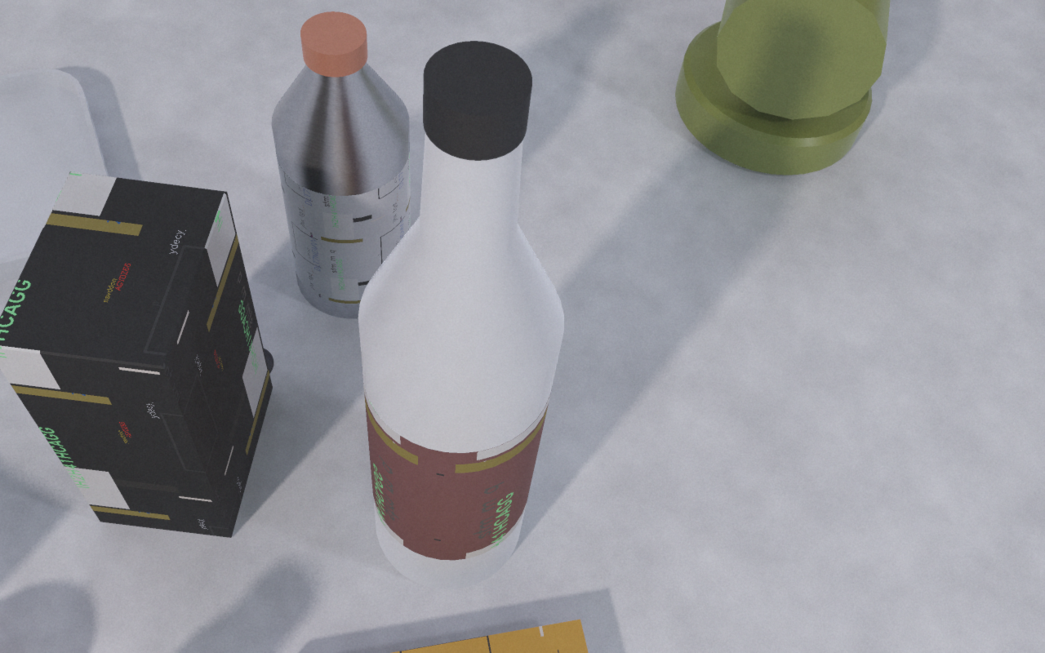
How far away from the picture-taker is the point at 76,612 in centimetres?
47.7

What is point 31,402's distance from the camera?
0.40 meters

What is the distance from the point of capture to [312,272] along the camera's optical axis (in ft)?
1.83

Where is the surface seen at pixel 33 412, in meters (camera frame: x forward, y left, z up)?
(0.409, 0.201, -0.035)

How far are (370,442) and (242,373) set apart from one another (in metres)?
0.10

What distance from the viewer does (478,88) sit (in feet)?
0.89

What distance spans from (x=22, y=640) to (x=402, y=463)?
0.726 feet

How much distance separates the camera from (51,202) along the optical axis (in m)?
0.61

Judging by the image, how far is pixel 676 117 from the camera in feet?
2.32

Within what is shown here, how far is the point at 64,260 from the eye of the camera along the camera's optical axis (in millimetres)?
392

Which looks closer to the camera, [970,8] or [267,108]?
[267,108]

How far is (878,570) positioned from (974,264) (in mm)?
238

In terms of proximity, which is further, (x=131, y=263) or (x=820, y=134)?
(x=820, y=134)

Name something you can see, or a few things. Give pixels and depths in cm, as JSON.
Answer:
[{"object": "bottle", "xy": [341, 165], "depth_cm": 48.1}]

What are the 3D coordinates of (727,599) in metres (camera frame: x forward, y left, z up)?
(0.509, -0.105, -0.140)

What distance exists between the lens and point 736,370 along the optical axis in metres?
0.59

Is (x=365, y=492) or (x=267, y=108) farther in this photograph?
(x=267, y=108)
